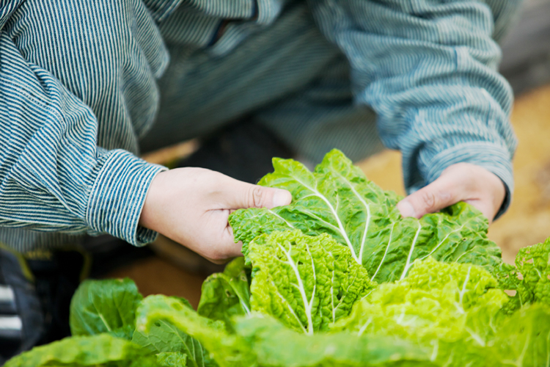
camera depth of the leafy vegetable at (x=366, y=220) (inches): 22.3
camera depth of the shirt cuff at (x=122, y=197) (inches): 22.3
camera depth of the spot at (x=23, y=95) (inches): 21.6
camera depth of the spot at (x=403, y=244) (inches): 22.0
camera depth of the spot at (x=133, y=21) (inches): 24.2
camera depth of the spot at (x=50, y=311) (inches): 33.1
